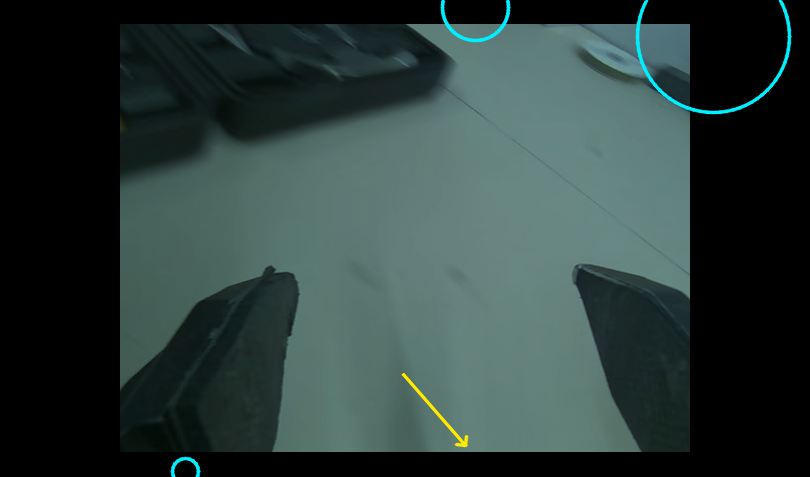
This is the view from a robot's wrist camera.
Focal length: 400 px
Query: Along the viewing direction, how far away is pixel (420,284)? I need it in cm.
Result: 19.8 cm.
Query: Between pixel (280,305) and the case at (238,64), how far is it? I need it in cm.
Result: 22.7 cm.
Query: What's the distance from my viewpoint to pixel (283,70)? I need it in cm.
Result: 26.7 cm.
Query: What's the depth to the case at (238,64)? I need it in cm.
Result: 25.7 cm.
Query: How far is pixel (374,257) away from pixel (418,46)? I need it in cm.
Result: 22.1 cm.
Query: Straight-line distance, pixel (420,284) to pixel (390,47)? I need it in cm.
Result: 22.7 cm.
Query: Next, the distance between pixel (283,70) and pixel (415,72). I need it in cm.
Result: 9.8 cm.
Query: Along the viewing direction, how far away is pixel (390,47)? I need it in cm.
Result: 33.2 cm.
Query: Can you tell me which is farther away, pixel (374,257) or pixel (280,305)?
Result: Pixel (374,257).
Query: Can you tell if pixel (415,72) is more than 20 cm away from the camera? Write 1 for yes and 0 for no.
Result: 1
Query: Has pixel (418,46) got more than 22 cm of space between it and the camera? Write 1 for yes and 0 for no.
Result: 1
